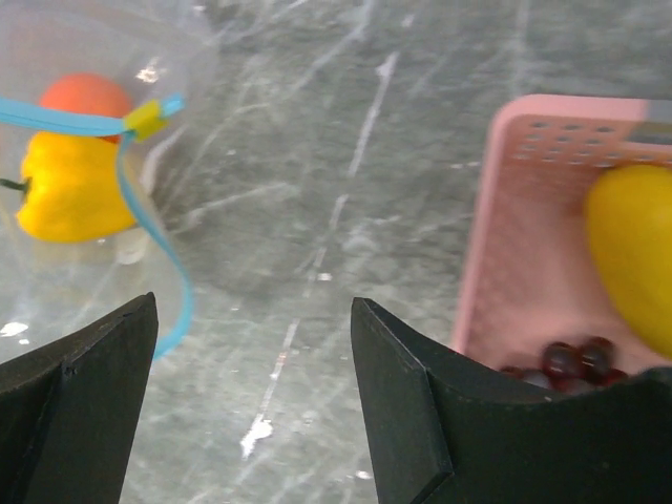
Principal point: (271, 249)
### Where is the yellow bell pepper located with respect to the camera? Answer as x, y, z in cm, with axes x right, y down, z forward.
[-13.8, -2.7, 31.5]

